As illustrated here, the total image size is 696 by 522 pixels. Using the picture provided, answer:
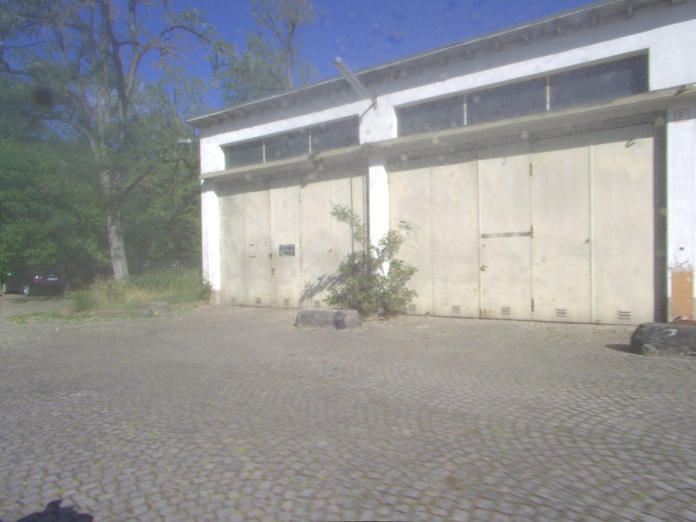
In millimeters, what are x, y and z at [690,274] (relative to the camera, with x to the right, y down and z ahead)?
(5817, 226, 7004)

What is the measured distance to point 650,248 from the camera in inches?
293

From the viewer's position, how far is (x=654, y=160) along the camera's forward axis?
24.3ft

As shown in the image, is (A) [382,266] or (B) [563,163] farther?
(A) [382,266]

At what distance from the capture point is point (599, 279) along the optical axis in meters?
7.88

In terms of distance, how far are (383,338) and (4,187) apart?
32.8m

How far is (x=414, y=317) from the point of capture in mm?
9856

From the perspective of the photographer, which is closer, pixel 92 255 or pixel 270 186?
pixel 270 186

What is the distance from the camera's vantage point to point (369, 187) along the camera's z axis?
10458mm

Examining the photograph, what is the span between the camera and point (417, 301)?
32.5 feet

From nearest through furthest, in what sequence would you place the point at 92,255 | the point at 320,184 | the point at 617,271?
1. the point at 617,271
2. the point at 320,184
3. the point at 92,255

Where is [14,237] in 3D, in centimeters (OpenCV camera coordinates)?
(-2203, -146, 2930)

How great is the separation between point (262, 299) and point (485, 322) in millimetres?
6564

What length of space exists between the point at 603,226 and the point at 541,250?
1.15 meters

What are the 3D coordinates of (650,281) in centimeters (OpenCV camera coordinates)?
(544, 35, 744)

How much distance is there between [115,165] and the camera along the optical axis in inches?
562

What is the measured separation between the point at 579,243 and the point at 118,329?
31.4 ft

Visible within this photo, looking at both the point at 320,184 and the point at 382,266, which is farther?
the point at 320,184

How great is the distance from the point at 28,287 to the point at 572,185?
27761mm

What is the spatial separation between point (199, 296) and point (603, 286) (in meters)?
11.3

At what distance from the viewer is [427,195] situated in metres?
9.77

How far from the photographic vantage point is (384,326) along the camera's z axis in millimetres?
8775

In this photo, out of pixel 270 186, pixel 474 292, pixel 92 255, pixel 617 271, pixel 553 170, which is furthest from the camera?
pixel 92 255
